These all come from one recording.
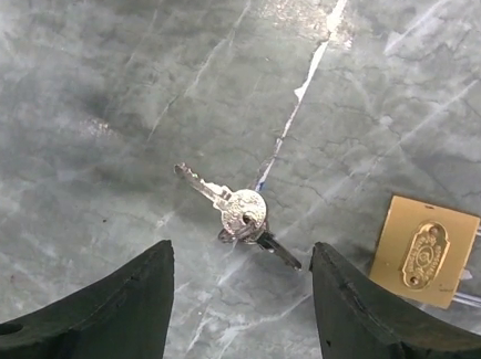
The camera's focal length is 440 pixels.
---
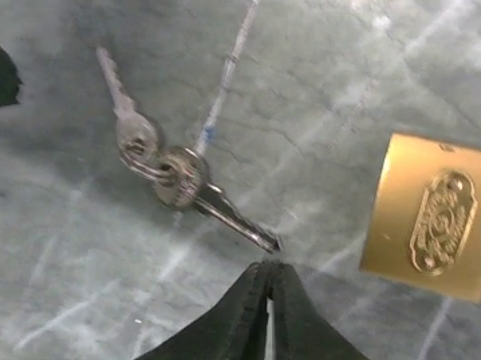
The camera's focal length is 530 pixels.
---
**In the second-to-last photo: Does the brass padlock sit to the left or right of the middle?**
right

